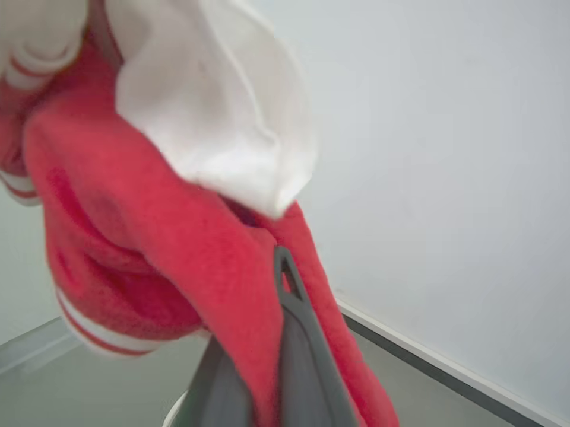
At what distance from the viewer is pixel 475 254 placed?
1.595ft

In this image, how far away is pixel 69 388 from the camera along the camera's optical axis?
23.01 inches

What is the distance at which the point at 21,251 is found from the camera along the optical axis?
580 mm

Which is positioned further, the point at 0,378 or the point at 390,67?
the point at 0,378

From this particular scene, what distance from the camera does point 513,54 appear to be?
0.371m

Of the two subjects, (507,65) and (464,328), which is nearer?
(507,65)

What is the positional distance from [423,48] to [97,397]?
82.0cm

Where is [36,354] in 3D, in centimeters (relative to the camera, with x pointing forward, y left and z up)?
(63.9, 61.1, -34.4)

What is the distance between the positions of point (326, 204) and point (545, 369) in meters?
0.495

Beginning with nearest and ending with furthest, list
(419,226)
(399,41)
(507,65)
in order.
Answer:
(507,65) < (399,41) < (419,226)

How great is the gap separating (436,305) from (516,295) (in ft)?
0.470

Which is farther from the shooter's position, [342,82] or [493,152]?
[342,82]

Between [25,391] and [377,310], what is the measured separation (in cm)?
83.9

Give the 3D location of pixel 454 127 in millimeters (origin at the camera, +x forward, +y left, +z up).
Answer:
(447, -251, 127)

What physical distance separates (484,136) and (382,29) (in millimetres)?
226

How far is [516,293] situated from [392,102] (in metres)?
0.370

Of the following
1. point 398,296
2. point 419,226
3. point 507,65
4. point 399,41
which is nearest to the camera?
point 507,65

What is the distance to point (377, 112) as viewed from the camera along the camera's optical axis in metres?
0.521

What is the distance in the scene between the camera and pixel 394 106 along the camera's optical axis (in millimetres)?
497

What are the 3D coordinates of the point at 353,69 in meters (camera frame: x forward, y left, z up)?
(0.525, -0.117, 0.249)

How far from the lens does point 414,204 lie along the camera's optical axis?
53.2 centimetres

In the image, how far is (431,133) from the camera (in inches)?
18.61

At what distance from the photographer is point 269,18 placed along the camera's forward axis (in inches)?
23.86
